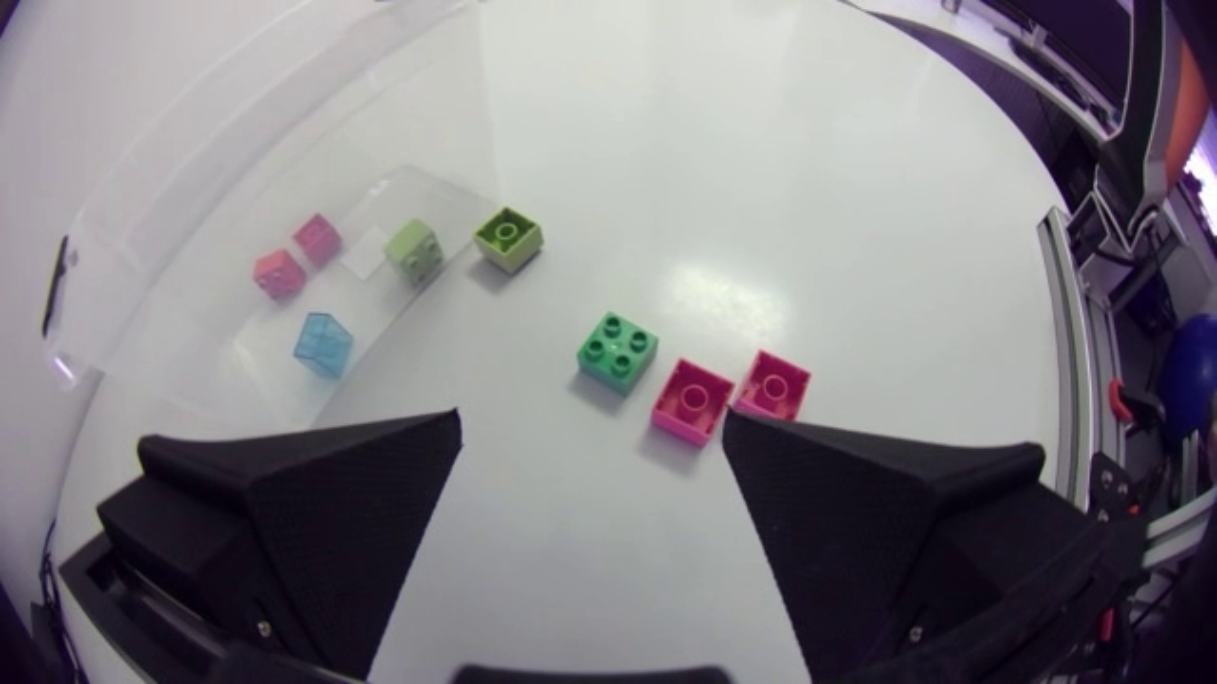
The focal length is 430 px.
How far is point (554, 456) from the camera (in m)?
0.213
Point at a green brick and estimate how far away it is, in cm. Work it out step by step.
Position in the image: (618, 348)
Opposite edges: (589, 336), (645, 368)
Span in the image = √((645 − 589)² + (368 − 336)²) = 64 px
Real span ≈ 3.3 cm
Distance from the camera = focal length × real span / span in the image = 430 × 3.3 / 64 = 22.2 cm
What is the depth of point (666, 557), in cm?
18.2
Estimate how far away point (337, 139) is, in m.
0.153
